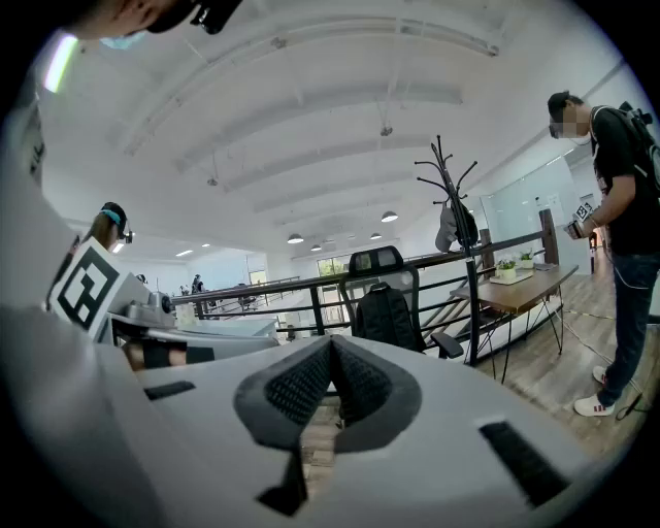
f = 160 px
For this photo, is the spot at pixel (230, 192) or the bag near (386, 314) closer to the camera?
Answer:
The bag near (386, 314).
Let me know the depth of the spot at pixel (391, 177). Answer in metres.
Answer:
About 3.92 m.
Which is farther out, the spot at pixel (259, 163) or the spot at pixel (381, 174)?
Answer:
The spot at pixel (381, 174).
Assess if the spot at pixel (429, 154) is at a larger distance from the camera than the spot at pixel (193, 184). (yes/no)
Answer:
Yes.
